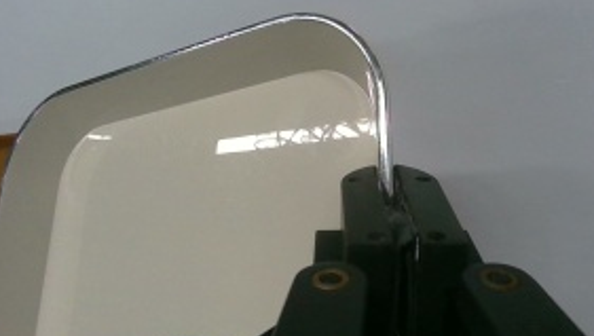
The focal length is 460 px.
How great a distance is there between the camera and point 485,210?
0.503ft

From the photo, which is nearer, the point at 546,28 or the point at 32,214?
the point at 546,28

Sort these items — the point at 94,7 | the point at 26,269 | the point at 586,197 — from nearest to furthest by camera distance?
the point at 586,197 < the point at 26,269 < the point at 94,7

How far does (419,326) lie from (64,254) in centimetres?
20.4

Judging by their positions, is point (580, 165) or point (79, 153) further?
point (79, 153)

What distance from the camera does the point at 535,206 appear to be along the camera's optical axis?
0.145 meters

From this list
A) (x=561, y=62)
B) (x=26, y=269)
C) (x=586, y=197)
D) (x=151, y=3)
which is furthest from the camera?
(x=151, y=3)

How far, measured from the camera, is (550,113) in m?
0.153

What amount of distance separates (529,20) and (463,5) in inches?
1.11

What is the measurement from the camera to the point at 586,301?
129 mm

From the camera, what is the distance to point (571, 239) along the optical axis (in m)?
0.136

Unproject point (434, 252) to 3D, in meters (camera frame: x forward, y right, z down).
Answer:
(0.075, 0.023, 0.014)

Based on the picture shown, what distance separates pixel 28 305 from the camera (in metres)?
0.225

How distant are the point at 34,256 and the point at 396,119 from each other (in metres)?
0.181

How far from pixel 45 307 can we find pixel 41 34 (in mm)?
262

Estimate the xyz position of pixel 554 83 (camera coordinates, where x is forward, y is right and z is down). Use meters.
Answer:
(0.156, 0.092, -0.030)

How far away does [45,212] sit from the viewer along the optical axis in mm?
237

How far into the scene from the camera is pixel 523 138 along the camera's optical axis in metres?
0.155

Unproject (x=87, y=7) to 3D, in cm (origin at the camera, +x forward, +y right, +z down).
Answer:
(37.2, -15.8, -12.3)

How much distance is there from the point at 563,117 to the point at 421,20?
0.074 m

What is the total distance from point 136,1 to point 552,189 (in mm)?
298

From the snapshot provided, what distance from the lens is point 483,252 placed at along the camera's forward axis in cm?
14.9

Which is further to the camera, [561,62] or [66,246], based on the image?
[66,246]
